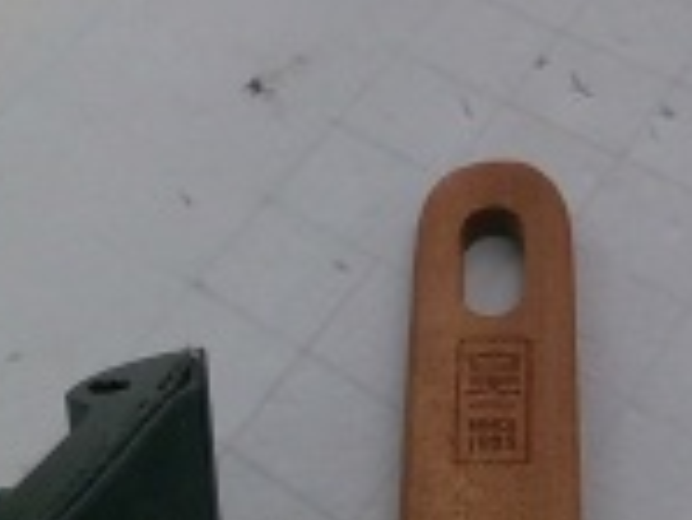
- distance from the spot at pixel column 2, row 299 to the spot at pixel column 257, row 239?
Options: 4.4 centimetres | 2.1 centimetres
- 4.4 centimetres
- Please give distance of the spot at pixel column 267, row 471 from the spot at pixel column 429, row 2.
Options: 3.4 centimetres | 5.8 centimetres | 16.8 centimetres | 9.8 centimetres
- 9.8 centimetres
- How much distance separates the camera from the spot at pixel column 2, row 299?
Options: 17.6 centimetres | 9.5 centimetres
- 17.6 centimetres
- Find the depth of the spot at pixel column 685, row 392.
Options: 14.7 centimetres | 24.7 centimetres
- 14.7 centimetres
